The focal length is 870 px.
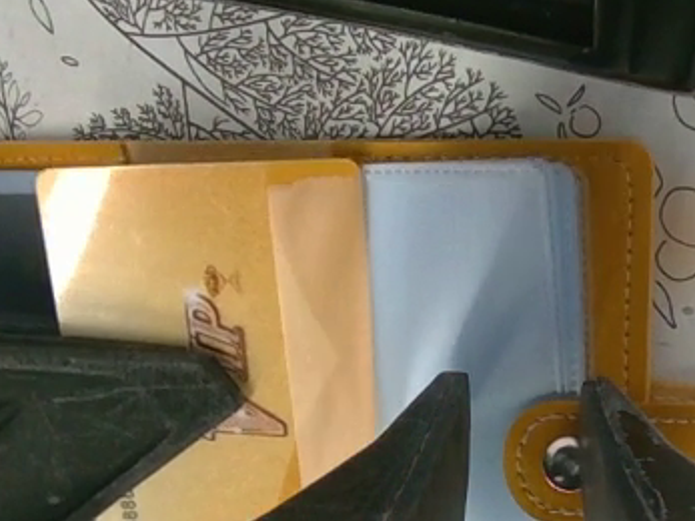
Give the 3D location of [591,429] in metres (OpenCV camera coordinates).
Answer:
(0.036, 0.025, 0.122)

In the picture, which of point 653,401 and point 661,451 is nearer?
point 661,451

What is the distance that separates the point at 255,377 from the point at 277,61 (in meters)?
0.059

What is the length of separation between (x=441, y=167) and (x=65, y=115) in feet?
0.277

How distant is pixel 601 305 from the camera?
0.481 ft

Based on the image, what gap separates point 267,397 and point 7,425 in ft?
0.142

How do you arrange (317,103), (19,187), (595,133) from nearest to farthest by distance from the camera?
(595,133)
(317,103)
(19,187)

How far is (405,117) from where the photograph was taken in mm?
160

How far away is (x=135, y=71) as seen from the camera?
0.601 ft

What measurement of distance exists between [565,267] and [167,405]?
0.074m

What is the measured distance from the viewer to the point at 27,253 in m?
0.189

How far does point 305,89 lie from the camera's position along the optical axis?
16.8cm

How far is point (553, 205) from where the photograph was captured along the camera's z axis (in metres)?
0.143

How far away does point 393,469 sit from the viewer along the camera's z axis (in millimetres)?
100

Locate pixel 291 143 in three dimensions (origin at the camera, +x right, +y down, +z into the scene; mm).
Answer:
(-10, -22, 171)

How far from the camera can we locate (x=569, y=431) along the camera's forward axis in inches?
5.77

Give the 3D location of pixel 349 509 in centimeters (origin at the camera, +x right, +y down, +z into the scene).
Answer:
(0.1, 2.5, 8.8)

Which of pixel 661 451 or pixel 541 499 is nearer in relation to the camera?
pixel 661 451

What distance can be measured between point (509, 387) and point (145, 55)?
97 millimetres

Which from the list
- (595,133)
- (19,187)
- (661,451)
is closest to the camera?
(661,451)

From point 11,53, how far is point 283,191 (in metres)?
0.074

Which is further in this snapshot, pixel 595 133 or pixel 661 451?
pixel 595 133

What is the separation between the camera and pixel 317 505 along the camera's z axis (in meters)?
0.091
